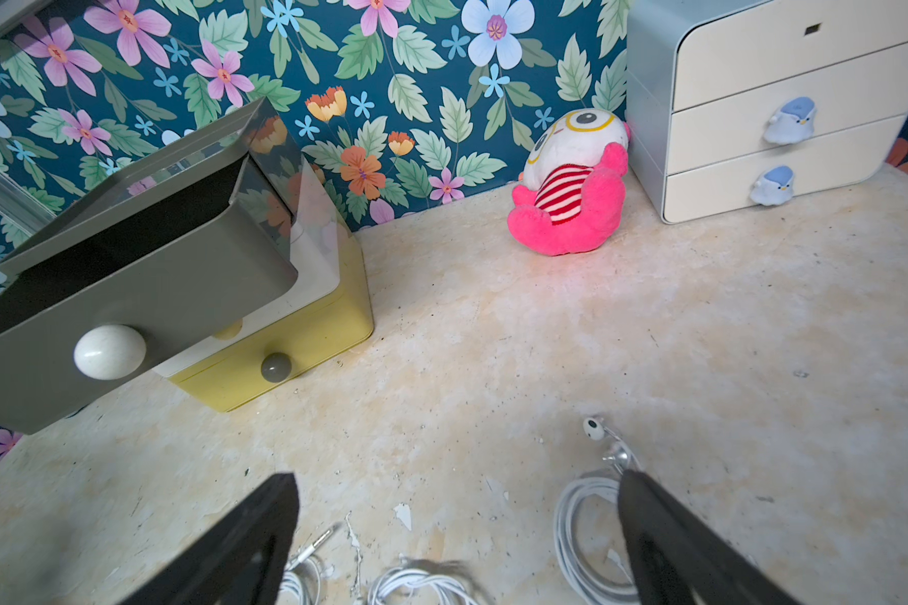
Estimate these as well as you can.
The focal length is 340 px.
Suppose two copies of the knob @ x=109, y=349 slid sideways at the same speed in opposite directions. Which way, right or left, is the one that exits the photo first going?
Left

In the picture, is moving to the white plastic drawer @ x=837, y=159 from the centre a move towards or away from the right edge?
Towards

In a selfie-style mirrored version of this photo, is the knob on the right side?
Yes

